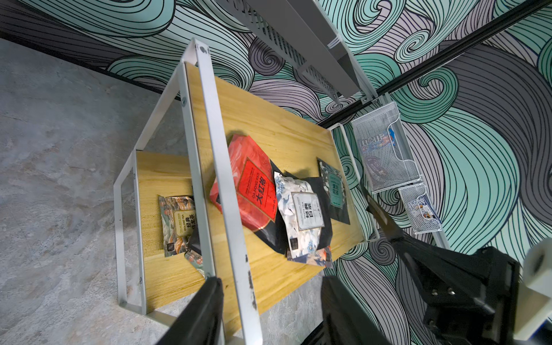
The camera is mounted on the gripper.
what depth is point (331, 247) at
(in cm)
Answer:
Close to 24.9 cm.
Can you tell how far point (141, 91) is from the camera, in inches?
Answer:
About 18.7 in.
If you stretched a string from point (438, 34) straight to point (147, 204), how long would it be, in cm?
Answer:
That's roughly 83.6 cm.
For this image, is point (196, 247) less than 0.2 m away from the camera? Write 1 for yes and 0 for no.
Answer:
0
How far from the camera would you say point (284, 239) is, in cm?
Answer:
Depth: 18.6 cm.
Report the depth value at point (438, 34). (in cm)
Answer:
It's 56.2 cm away.
